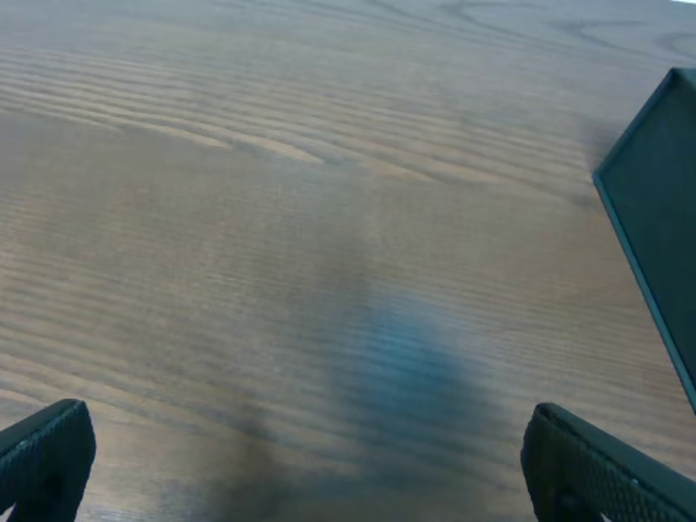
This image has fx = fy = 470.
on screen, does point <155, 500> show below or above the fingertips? below
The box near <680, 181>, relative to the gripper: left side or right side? right
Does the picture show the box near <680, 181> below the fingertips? no
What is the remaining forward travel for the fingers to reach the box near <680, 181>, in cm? 16.7 cm
